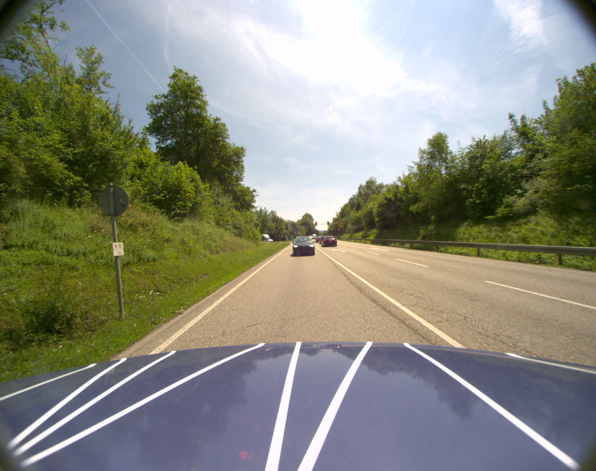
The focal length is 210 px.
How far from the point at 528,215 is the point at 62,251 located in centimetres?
2232

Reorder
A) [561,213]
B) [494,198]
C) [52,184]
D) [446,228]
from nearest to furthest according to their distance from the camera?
[52,184], [561,213], [494,198], [446,228]

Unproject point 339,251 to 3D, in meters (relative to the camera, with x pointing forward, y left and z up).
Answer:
(19.30, -3.73, -1.31)

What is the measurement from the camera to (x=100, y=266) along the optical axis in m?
5.23

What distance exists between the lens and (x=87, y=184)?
7.78 meters

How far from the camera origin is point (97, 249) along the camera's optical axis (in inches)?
221

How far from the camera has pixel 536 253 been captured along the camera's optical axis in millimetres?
9424

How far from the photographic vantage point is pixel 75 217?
252 inches

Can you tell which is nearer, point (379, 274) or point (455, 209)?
point (379, 274)

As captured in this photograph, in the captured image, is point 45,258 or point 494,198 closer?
point 45,258

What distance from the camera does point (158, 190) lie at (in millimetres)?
10811

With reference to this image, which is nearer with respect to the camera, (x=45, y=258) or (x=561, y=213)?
(x=45, y=258)

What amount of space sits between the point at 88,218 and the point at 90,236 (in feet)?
3.70

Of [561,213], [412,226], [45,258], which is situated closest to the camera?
[45,258]

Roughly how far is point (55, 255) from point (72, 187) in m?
3.21

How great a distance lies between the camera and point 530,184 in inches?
605

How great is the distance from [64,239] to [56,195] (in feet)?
6.58

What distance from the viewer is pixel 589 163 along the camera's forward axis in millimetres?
10678

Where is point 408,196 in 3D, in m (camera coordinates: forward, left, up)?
(26.30, -13.77, 5.20)

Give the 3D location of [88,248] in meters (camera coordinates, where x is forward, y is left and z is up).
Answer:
(5.31, 5.34, -0.27)

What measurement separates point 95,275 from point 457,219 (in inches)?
968

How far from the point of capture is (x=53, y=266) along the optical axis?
14.5 ft

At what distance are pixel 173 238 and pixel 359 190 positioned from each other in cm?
7709
